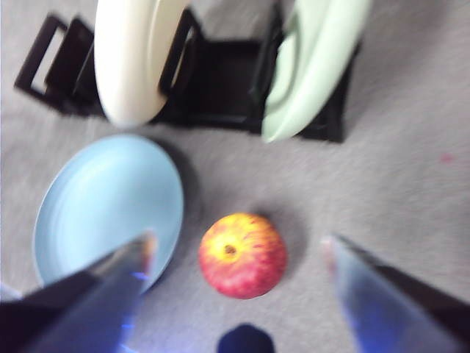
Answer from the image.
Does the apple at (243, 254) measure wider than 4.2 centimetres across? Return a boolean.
true
